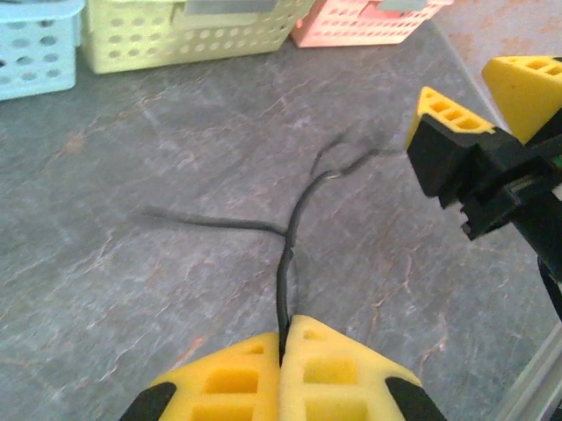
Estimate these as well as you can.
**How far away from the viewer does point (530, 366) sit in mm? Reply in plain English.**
From the viewpoint of this photo, point (530, 366) is 363 mm away.

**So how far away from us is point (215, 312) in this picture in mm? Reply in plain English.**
The estimated depth of point (215, 312) from the camera is 248 mm.

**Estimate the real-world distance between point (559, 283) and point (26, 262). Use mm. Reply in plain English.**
Point (26, 262) lies at a distance from point (559, 283) of about 308 mm.

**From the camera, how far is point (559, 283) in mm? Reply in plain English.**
From where the picture was taken, point (559, 283) is about 185 mm away.

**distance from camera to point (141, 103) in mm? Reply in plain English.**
The estimated depth of point (141, 103) from the camera is 283 mm.

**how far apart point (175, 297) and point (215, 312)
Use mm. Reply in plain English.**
Between point (175, 297) and point (215, 312), the distance is 31 mm.

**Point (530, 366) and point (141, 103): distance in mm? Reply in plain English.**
Measured point to point, point (530, 366) and point (141, 103) are 464 mm apart.

